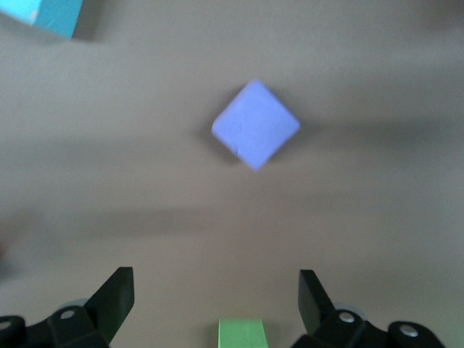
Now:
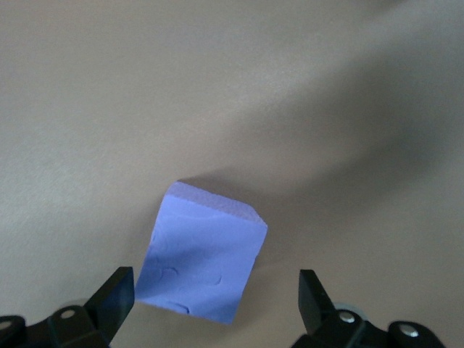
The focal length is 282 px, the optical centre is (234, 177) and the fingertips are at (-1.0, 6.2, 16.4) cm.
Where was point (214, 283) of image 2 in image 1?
[259, 139]
